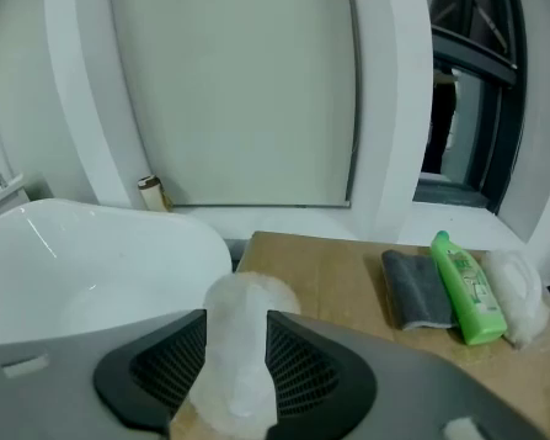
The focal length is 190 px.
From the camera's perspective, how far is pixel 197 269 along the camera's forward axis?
0.49 metres

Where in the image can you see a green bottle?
[468, 286]

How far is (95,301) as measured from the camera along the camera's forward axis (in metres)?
0.52

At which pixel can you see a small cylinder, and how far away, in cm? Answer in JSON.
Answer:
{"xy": [151, 195], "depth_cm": 60.0}

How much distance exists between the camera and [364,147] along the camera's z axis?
1.765 ft

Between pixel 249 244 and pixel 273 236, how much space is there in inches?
2.17

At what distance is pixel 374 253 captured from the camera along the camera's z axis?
350mm

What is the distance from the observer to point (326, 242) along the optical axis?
14.82 inches

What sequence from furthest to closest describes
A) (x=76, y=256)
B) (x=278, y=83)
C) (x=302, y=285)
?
(x=76, y=256) > (x=278, y=83) > (x=302, y=285)

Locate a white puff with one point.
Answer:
[518,291]

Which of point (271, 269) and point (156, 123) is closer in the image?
point (271, 269)

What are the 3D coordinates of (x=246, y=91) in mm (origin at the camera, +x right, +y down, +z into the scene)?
(-72, -395, 504)

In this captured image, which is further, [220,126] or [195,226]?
[220,126]

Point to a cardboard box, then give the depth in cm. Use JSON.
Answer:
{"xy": [334, 274], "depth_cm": 31.7}

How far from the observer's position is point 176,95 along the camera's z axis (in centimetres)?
50.1

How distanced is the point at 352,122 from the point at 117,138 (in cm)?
79.1

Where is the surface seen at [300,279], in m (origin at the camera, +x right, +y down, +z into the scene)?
(0.045, 0.099, 0.310)

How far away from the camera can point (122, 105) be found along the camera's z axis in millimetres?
470

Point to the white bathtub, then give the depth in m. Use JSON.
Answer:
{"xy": [76, 274], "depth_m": 0.540}

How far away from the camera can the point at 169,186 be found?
2.266 ft

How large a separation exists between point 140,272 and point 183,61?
0.79 metres

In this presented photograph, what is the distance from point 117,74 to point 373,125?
2.830 ft

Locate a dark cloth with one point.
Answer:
(418, 289)
